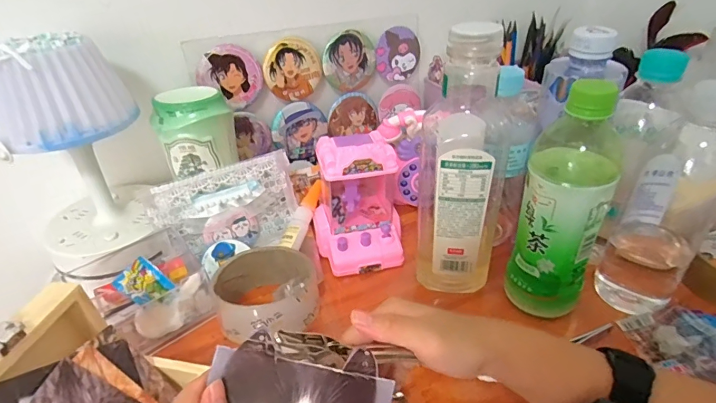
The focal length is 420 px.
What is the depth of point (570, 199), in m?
0.322
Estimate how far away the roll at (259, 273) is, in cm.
40.1
